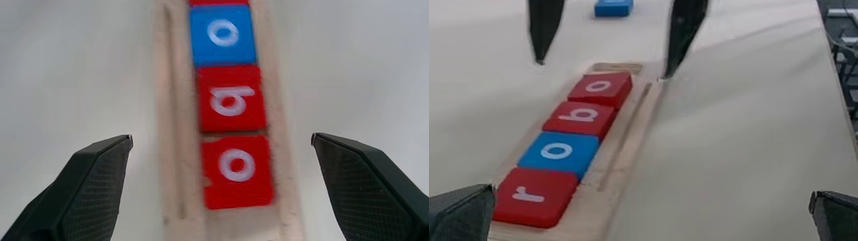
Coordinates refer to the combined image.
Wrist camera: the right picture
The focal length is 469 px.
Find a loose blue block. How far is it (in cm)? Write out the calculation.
Pixel: (615, 4)
Opposite edges: (594, 7), (632, 7)
Apparent size = 632 - 594 = 38 px
Real size: about 2.9 cm
Depth = focal length * real size / apparent size = 469 * 2.9 / 38 = 35.8 cm
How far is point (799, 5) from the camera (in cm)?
38.4
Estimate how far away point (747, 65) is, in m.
0.282
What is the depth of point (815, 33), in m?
0.331
